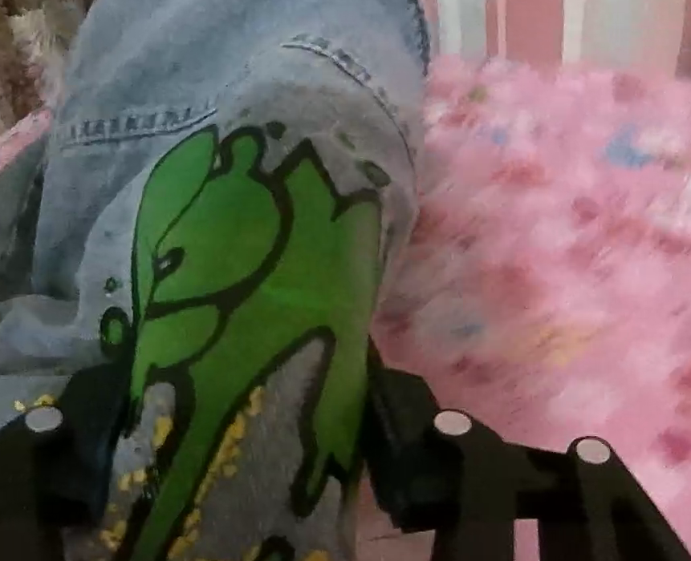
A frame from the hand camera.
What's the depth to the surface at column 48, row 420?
around 2.8 in
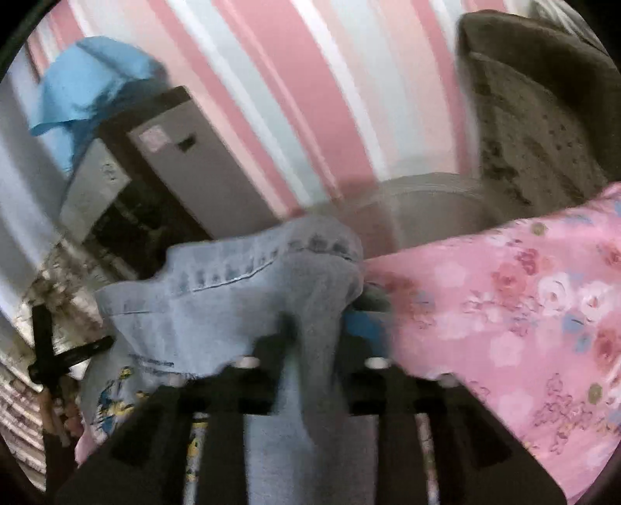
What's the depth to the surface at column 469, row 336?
around 4.9 in
